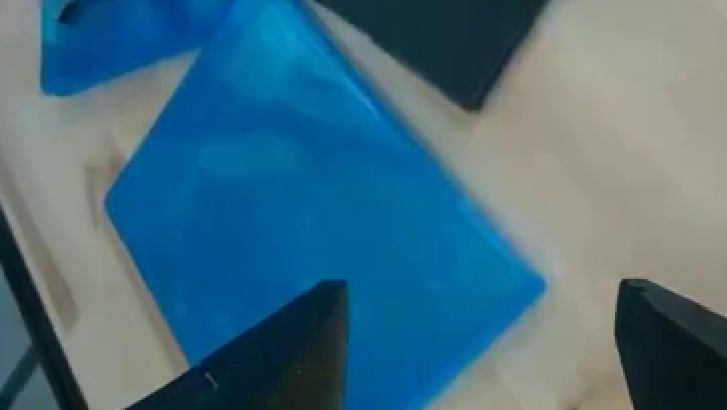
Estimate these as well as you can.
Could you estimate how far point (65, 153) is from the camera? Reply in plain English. Close to 36.9 centimetres.
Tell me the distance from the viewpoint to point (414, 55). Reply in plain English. Close to 23.3 centimetres.
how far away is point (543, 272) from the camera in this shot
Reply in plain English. It's roughly 20.1 centimetres from the lens.
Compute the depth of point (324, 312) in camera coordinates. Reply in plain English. Roughly 9.3 centimetres from the viewpoint.
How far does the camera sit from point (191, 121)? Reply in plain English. Approximately 30.5 centimetres.
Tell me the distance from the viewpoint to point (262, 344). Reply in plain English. Somewhere near 8.3 centimetres.
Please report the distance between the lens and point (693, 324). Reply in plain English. Its depth is about 8.2 centimetres.
